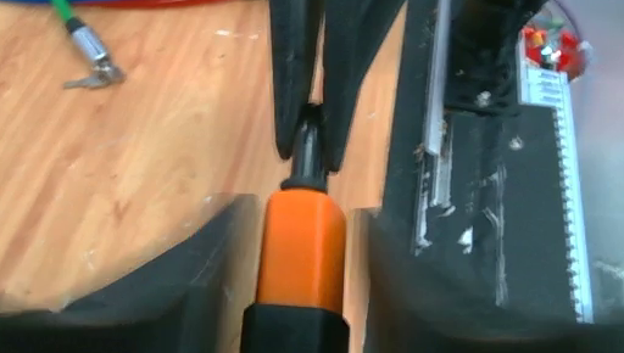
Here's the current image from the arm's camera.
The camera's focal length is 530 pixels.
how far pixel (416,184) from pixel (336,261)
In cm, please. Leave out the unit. 34.6
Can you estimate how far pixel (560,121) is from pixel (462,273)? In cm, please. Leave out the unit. 18.7
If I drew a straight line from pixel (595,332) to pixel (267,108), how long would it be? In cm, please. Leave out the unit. 45.1
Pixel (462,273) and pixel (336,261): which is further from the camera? pixel (462,273)
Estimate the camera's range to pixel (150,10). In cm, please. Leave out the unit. 53.5
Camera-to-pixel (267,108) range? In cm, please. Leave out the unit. 47.6
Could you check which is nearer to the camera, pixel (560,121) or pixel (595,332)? pixel (595,332)
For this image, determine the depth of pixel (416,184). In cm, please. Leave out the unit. 44.8
